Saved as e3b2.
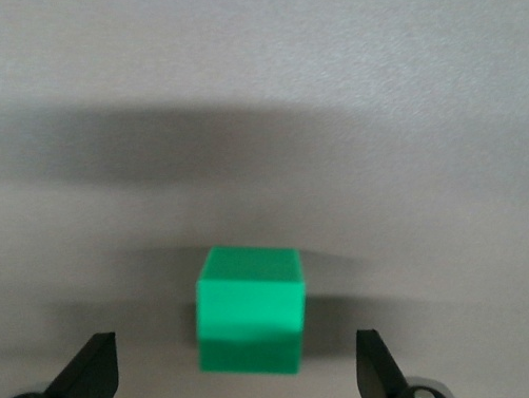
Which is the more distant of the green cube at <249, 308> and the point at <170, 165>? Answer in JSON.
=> {"estimate": "point at <170, 165>"}
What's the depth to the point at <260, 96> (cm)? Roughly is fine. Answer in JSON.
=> {"estimate_cm": 15}
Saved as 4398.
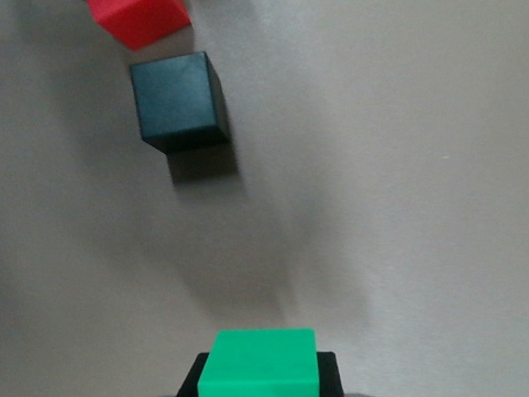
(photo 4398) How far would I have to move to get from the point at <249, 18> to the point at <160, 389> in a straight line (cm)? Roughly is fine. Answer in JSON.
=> {"estimate_cm": 20}
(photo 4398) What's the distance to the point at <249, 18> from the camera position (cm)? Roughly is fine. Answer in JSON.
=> {"estimate_cm": 23}
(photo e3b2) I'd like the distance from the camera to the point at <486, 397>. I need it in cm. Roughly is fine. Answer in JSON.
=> {"estimate_cm": 18}
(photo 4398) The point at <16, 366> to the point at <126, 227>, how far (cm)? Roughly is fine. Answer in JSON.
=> {"estimate_cm": 9}
